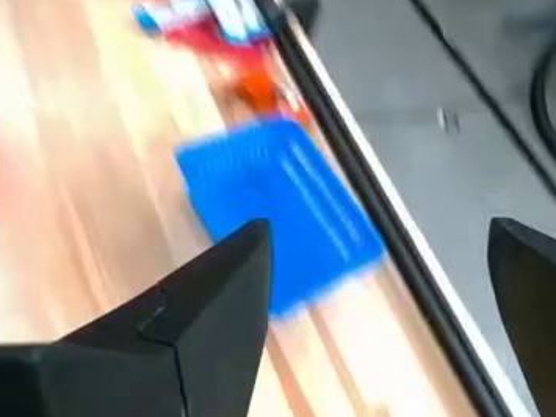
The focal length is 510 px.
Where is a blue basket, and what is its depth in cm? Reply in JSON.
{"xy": [259, 174], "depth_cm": 47.6}
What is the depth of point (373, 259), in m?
0.403
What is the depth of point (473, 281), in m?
1.552
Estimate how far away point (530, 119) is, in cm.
209.4
